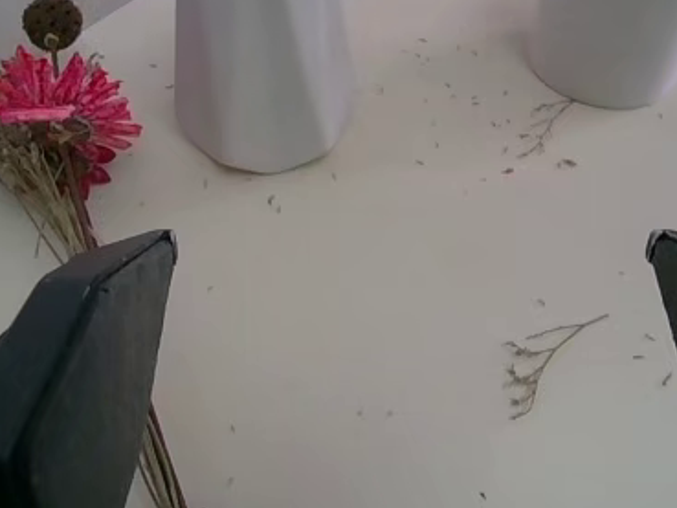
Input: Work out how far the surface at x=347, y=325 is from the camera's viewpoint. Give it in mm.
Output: 267 mm
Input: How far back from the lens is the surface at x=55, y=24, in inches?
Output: 13.1 in
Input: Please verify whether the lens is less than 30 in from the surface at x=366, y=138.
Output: Yes
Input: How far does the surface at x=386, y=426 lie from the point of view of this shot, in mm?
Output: 242 mm
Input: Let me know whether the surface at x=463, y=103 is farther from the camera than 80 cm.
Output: No
